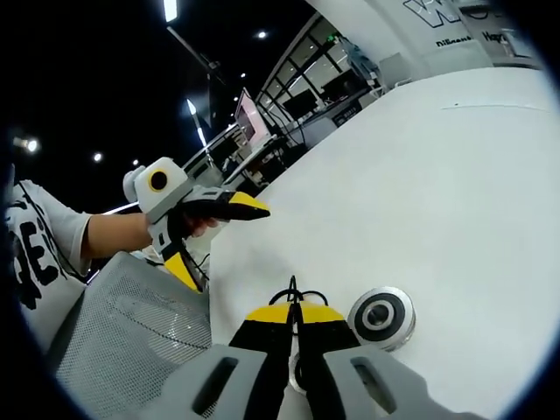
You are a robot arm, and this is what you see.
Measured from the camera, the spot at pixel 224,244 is 44 cm away.
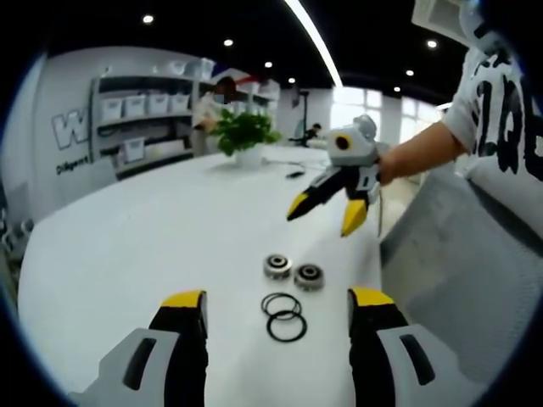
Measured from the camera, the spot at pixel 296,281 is 23 cm away.
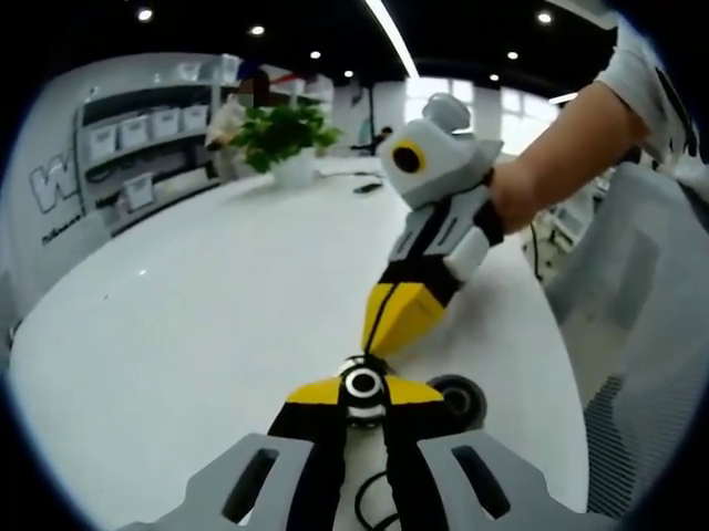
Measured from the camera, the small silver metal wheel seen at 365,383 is 12 cm away.
